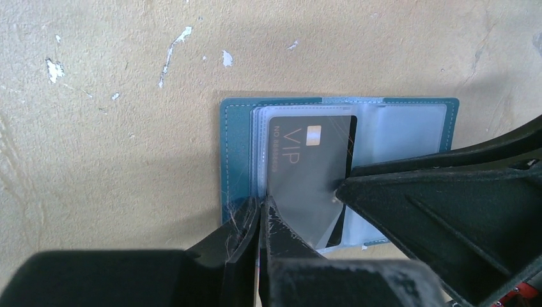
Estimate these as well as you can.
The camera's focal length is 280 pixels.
Question: Is the gripper pointing at the black vip card located at (306, 154) tightly enough, meaning within 2 in?
Answer: Yes.

Question: How much left-right adjustment before the fingers are lined up with the card holder located at (236, 147)?
Answer: 0.5 in left.

Question: The card holder located at (236, 147): still ahead of the fingertips after they advance 0.33 in in the direction they face?
Answer: Yes.

Question: what's the forward distance to the black vip card located at (306, 154) from the fingertips along the gripper's axis
Answer: 1.0 in.

